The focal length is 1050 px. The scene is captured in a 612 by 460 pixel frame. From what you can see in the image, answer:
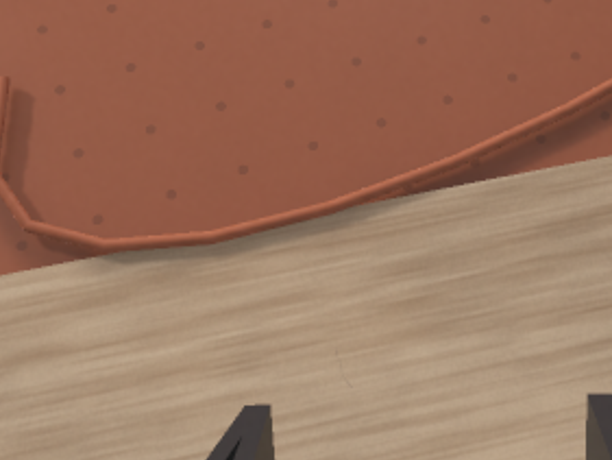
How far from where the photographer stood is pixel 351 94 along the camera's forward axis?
252mm

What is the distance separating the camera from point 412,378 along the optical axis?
23.0 centimetres

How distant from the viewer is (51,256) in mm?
244

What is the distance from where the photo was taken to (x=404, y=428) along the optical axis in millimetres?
227

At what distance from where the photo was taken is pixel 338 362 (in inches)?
9.13

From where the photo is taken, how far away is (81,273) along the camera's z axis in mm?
241

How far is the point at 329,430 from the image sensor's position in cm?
22.8
